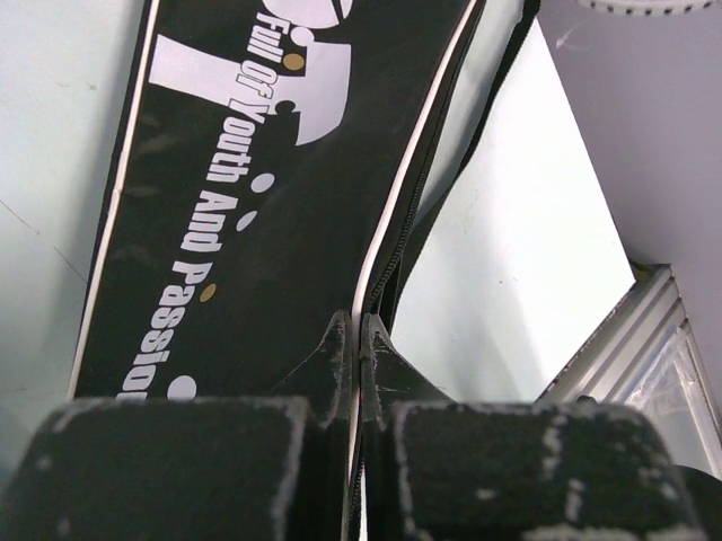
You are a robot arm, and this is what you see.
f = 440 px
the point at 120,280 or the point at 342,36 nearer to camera The point at 120,280 is nearer the lens.
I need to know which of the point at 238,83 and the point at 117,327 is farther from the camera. The more distant is the point at 238,83.
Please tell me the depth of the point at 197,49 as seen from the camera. Roughly 9.3 inches.
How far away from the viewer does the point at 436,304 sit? Looks like 12.5 inches.
